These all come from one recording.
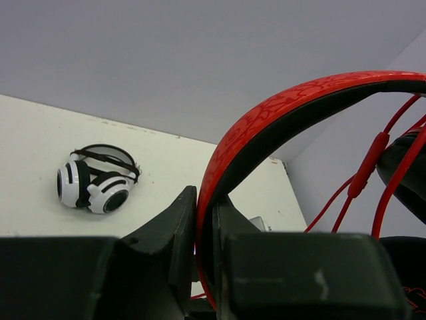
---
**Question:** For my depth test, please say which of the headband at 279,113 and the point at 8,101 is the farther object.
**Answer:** The point at 8,101

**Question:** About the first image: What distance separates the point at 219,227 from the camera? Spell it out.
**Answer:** Nine centimetres

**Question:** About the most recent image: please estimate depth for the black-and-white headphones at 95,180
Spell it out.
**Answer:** Fifty-three centimetres

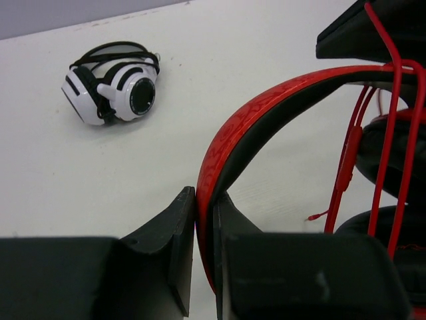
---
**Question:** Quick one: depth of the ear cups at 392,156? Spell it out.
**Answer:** Fifteen centimetres

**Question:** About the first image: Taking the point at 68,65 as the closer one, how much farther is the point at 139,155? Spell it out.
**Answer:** Eleven centimetres

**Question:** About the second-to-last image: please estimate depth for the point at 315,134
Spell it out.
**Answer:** Ninety-six centimetres

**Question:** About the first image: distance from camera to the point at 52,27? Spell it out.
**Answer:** Fifty-seven centimetres

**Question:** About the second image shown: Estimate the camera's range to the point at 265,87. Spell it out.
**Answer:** Fifty-three centimetres

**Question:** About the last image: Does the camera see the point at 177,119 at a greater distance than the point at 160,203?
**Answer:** Yep

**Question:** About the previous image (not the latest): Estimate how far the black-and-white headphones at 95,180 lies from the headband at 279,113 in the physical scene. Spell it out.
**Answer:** Fifty-one centimetres

